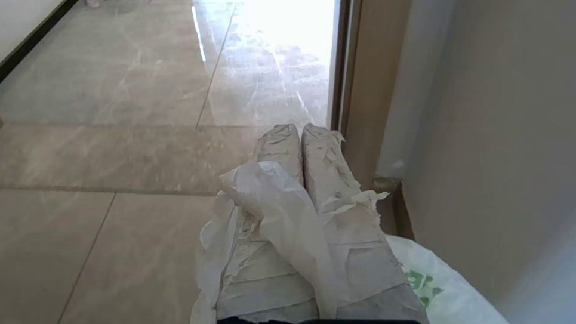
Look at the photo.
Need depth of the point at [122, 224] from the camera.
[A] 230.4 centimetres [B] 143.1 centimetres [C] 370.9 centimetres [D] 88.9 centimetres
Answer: D
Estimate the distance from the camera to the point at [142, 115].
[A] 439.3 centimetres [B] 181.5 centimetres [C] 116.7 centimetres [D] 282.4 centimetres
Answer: C
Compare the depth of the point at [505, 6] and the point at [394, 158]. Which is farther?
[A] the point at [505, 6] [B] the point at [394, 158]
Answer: B
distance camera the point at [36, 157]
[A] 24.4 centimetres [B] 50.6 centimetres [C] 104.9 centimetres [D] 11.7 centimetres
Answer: C
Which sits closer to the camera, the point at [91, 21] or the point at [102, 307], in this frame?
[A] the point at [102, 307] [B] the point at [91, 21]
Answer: A
